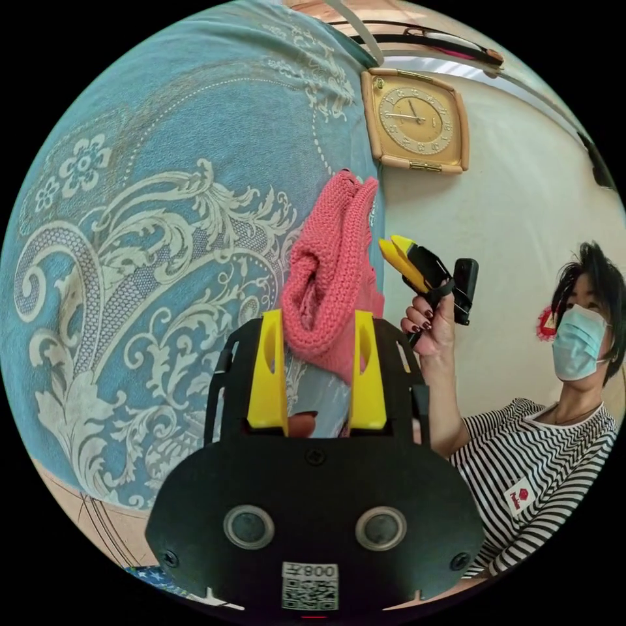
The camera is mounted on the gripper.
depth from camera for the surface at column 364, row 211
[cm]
29.3 cm
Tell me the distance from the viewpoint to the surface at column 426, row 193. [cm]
62.8 cm
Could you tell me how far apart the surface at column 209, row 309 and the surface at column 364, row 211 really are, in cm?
29.8 cm
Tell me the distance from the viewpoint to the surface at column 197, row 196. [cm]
12.1 cm
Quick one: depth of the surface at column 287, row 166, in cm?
20.3 cm
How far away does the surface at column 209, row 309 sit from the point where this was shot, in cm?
16.6 cm
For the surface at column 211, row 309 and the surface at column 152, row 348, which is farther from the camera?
the surface at column 211, row 309
